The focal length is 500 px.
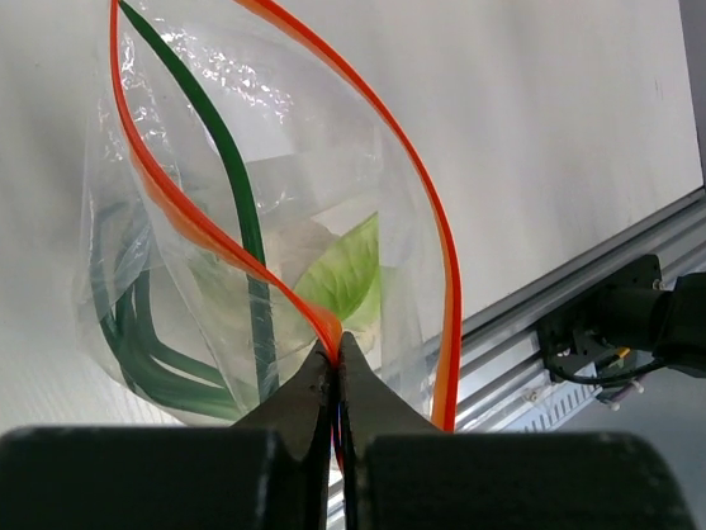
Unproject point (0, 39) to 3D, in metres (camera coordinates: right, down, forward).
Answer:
(-0.185, -0.118, 0.256)

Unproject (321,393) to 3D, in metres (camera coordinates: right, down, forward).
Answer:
(-0.006, 0.025, 0.098)

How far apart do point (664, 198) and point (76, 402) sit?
63.3 cm

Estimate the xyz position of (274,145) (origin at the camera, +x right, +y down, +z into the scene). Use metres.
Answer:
(-0.056, -0.085, 0.350)

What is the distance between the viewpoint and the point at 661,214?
1.954ft

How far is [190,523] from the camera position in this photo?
0.030 meters

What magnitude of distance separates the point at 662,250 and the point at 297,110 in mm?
473

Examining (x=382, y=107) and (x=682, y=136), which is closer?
(x=382, y=107)

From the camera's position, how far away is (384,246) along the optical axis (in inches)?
15.64

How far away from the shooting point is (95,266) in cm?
28.3

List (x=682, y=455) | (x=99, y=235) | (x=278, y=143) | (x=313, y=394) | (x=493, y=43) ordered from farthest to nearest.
(x=682, y=455) > (x=493, y=43) > (x=278, y=143) > (x=99, y=235) > (x=313, y=394)

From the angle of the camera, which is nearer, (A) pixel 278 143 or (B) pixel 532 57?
(A) pixel 278 143

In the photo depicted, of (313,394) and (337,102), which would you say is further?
(337,102)

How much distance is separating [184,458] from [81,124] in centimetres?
29.9

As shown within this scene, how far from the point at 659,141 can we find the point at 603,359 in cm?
26.0

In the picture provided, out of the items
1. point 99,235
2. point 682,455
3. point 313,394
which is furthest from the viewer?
point 682,455

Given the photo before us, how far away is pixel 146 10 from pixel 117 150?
0.085 metres

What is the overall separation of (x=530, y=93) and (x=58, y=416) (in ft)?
1.489

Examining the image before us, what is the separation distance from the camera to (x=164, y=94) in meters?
0.302

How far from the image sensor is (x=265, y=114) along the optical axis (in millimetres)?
344

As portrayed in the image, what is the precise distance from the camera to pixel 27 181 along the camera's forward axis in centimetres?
26.7

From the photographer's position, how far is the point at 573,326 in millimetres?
498

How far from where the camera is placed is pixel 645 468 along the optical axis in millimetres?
33
